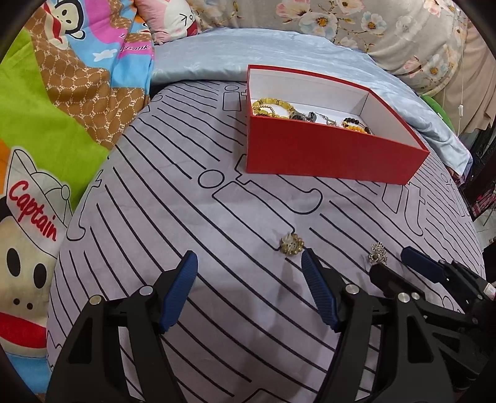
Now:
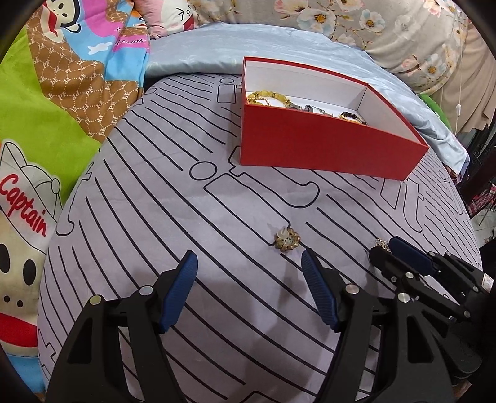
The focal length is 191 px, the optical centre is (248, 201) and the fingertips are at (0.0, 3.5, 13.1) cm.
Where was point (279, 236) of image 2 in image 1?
[284, 241]
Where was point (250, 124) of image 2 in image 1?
[256, 134]
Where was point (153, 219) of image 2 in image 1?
[164, 226]
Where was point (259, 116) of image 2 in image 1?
[265, 126]
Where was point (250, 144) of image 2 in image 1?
[256, 153]
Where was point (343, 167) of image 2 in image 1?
[345, 173]
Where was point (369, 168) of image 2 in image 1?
[371, 174]
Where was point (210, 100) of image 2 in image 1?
[216, 108]
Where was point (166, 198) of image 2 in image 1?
[175, 205]
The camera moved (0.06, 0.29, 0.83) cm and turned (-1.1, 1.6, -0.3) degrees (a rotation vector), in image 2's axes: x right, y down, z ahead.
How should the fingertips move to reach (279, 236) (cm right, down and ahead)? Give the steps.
In image 1: (284, 241)
Lens distortion: small
Without the rotation = (284, 241) rotated by (1.1, -1.6, 0.3) degrees = (278, 237)
Shift in x = 278 - 279 = -1 px, too small to triangulate
Depth ~ 14.5 cm
Right of the camera = (x - centre x) * depth / focal length = (279 - 248) * 14.5 / 191 = 2.4 cm
Down from the camera = (y - centre y) * depth / focal length = (236 - 201) * 14.5 / 191 = 2.7 cm
Offset = (right, down, depth) - fingertips = (2.4, 2.7, 14.5) - (0.0, 3.5, 13.1) = (2.4, -0.8, 1.4) cm
Would the fingertips close on that exact spot? no
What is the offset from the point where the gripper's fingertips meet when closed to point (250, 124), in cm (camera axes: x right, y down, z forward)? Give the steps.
In image 1: (256, 134)
Lens distortion: small
Without the rotation = (256, 134) rotated by (1.1, -1.6, 0.3) degrees = (251, 130)
Shift in y = 130 - 124 = 6 px, too small to triangulate
Depth ~ 14.3 cm
Right of the camera ~ 0.2 cm
Down from the camera ~ -6.1 cm
Offset = (right, down, depth) - fingertips = (0.2, -6.1, 14.3) - (0.0, 3.5, 13.1) = (0.2, -9.6, 1.2) cm
Would the fingertips close on that exact spot? no
